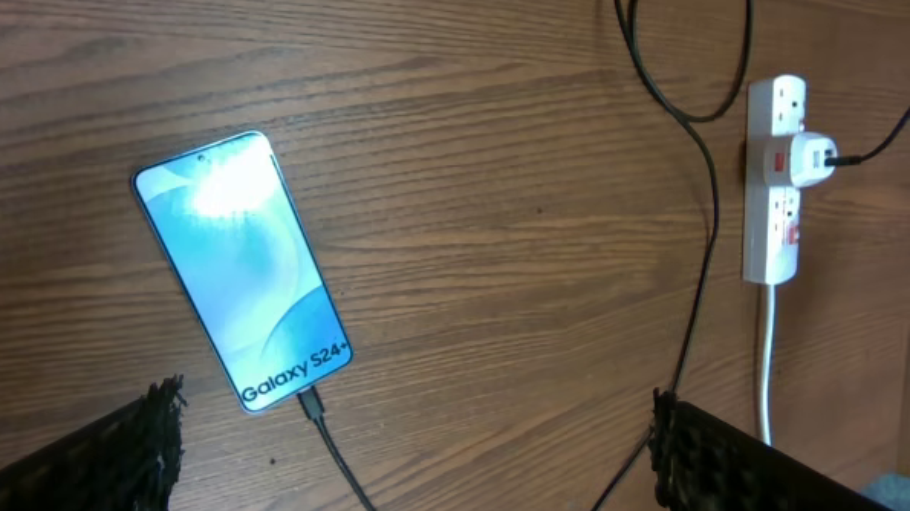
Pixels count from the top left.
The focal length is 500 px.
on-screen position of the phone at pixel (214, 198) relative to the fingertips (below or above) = Above.
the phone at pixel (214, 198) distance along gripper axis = 19.2 cm.
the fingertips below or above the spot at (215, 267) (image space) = Below.
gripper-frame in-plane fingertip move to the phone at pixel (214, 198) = Left by 11.6 cm, down by 2.7 cm.
